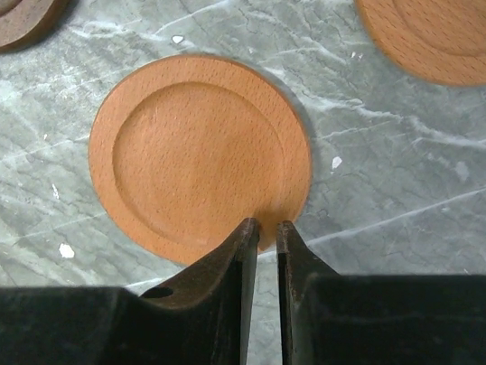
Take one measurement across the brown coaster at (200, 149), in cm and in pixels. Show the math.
True size: about 9.0 cm
Edges: (92, 177), (306, 135)
Size in the image = sqrt((306 - 92)^2 + (177 - 135)^2) = 218 px
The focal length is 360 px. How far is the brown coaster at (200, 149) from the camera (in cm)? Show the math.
Depth = focal length * true size / size in the image = 360 * 9.0 / 218 = 14.9 cm
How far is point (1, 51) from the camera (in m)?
0.131
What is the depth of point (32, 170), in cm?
15.1
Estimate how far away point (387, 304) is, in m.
0.033
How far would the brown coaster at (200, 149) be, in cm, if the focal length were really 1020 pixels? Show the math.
Depth = focal length * true size / size in the image = 1020 * 9.0 / 218 = 42.1 cm
